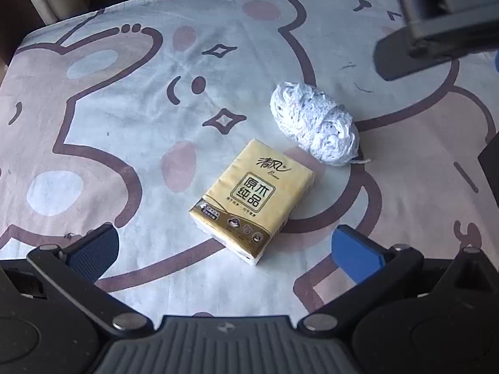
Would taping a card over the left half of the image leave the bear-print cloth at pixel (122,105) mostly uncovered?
No
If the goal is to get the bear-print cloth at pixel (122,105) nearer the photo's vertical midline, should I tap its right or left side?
Left
